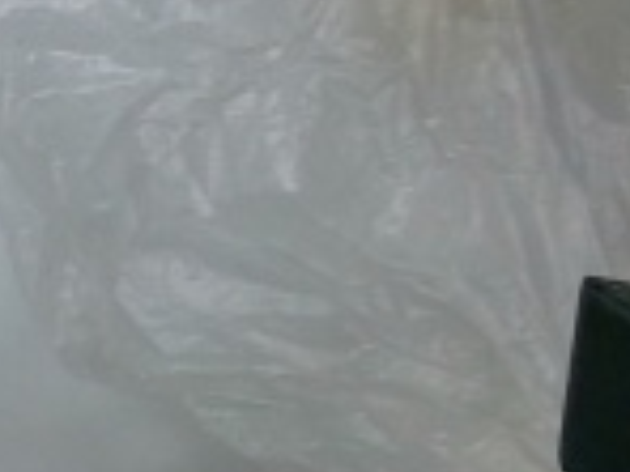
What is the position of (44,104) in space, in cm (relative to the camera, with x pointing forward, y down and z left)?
(23.0, -3.4, 6.9)

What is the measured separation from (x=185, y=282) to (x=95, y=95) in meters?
0.059

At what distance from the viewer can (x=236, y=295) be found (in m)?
0.199

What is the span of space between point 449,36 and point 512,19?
0.039ft

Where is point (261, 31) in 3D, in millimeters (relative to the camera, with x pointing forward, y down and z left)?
(229, -50, 14)

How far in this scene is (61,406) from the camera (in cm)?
24.9

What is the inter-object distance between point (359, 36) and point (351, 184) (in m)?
0.029

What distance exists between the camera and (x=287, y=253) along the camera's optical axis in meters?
0.194

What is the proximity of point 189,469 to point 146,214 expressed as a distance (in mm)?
74

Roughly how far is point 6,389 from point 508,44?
0.164 metres

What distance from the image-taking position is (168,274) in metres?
0.202

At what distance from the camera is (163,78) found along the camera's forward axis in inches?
8.91

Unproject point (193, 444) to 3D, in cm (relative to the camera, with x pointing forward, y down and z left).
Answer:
(24.3, 5.6, 3.3)

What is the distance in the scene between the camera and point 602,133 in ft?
1.002

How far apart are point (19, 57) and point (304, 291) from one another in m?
0.104

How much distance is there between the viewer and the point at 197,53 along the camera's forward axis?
0.230 metres

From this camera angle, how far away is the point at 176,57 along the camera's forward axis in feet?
0.756

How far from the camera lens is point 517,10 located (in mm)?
177
